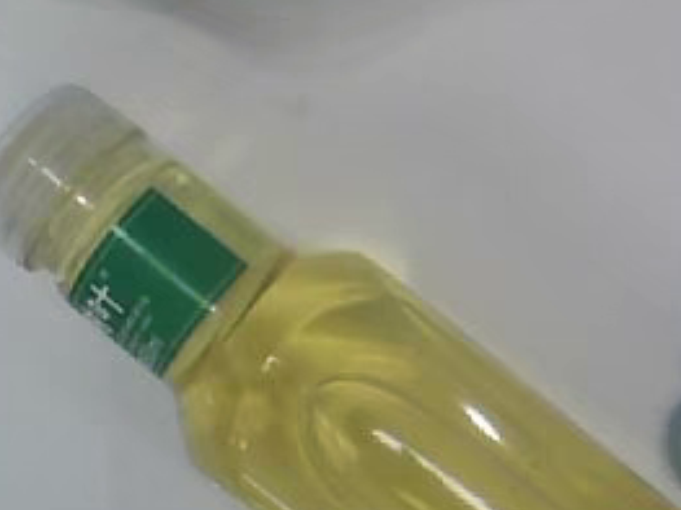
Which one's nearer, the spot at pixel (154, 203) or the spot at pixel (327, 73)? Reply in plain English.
The spot at pixel (154, 203), I think.

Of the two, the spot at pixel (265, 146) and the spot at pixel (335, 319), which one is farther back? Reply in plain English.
The spot at pixel (265, 146), it's more distant.

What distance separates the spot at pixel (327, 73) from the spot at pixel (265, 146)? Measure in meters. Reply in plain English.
About 0.024 m, straight-line.

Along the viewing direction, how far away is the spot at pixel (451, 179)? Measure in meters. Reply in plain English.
Somewhere near 0.321 m.

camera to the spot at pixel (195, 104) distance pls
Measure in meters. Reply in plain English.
About 0.321 m from the camera.

